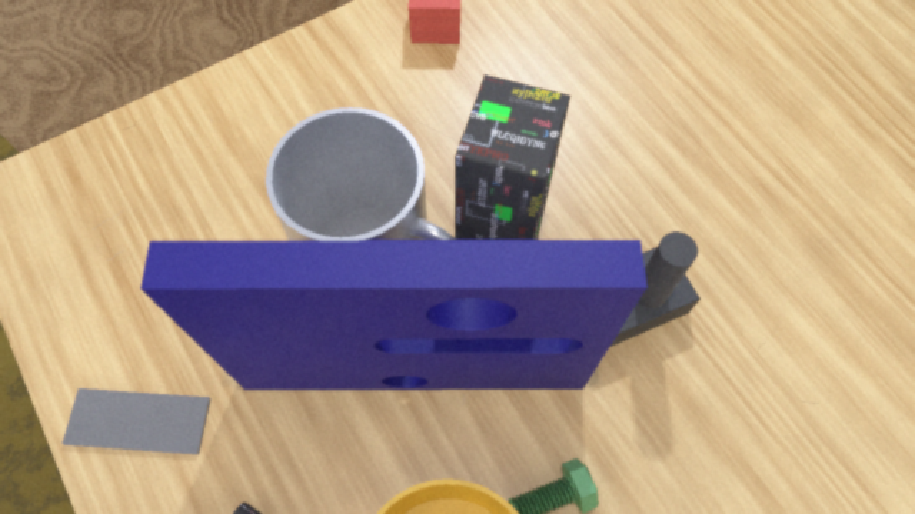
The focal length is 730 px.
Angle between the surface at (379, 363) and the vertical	0 degrees
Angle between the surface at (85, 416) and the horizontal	0 degrees
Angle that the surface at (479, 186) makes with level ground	90 degrees
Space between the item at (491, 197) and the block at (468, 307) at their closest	1.5 inches
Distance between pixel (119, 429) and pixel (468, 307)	9.2 inches
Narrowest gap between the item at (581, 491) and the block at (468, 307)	1.7 inches
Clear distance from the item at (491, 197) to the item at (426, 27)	5.9 inches
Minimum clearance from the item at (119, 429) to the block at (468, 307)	0.8 inches
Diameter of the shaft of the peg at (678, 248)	0.8 inches
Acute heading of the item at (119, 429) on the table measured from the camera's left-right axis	4 degrees
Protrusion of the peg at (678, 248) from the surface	2.5 inches
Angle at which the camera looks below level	65 degrees
